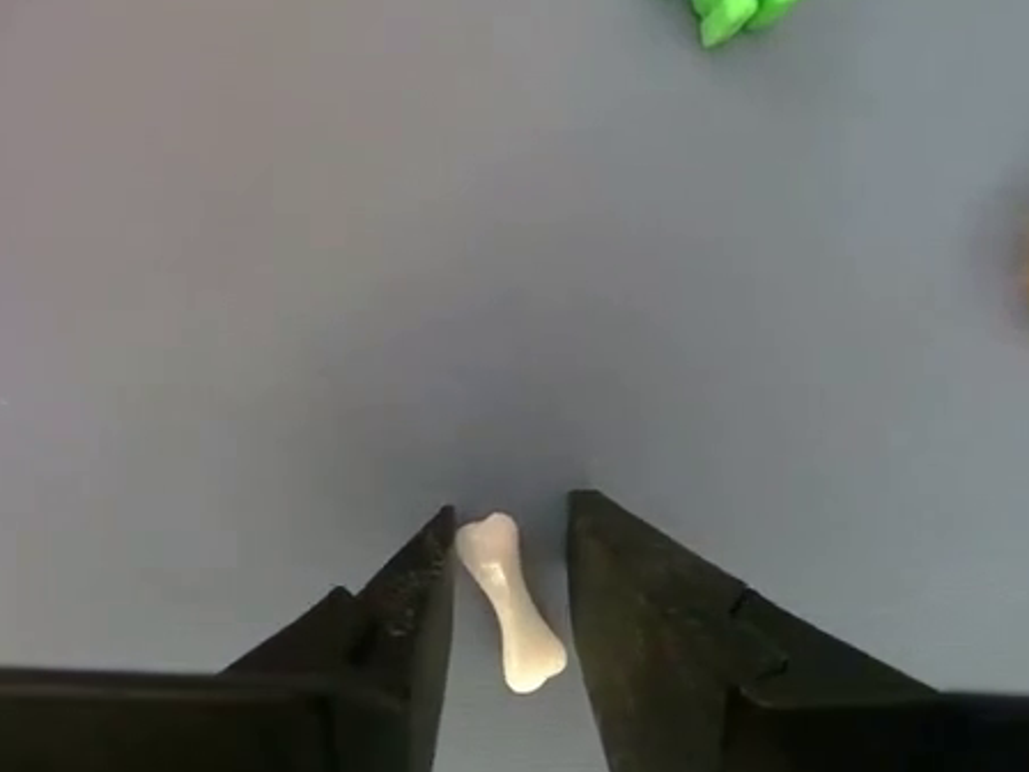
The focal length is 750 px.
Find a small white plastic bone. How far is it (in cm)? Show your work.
Location: (536, 658)
Endpoints: (479, 522), (542, 682)
Apparent span = √((542 - 479)² + (682 - 522)²) = 172 px
Actual span ≈ 2.3 cm
Distance from the camera = focal length × actual span / apparent span = 750 × 2.3 / 172 = 10.0 cm
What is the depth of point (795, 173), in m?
0.097
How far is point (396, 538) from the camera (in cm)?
10.2
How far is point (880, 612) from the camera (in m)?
0.102
